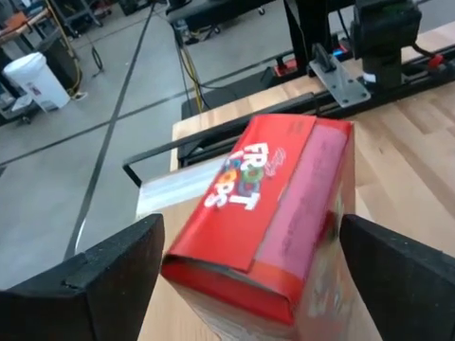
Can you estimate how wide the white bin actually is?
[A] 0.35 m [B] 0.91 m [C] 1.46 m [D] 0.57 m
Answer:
A
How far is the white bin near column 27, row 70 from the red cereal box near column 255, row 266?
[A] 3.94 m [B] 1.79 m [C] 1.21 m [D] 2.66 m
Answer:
A
